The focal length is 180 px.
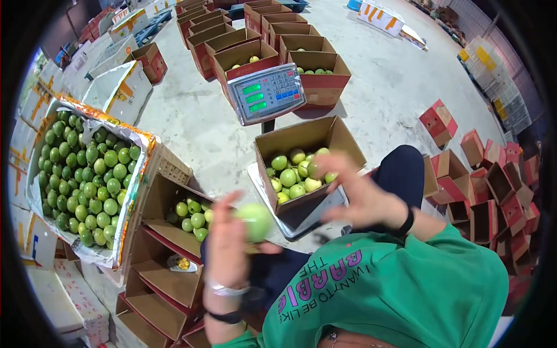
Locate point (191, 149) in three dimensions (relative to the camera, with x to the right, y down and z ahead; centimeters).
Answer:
(-46.3, -13.2, 83.5)

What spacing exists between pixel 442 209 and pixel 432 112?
2.292 ft

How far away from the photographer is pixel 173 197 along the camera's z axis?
2.104ft

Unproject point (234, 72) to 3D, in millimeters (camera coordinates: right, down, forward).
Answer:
(-204, -447, 667)

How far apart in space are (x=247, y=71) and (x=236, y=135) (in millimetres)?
328

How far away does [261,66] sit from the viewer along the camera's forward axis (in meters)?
0.720

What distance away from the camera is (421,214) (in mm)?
233

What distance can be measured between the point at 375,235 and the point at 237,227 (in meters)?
0.304

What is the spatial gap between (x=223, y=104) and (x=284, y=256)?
0.853 meters

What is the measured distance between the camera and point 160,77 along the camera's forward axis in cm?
94.6

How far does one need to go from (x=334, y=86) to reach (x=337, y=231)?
685mm

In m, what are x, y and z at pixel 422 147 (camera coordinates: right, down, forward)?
(0.988, -0.190, 0.955)

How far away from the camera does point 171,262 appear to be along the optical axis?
60.4cm

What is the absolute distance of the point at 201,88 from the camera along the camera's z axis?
94.9cm

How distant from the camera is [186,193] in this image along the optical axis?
26.54 inches

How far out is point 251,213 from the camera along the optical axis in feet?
0.779

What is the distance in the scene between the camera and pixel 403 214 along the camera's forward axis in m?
0.231

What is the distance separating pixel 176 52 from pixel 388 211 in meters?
1.813
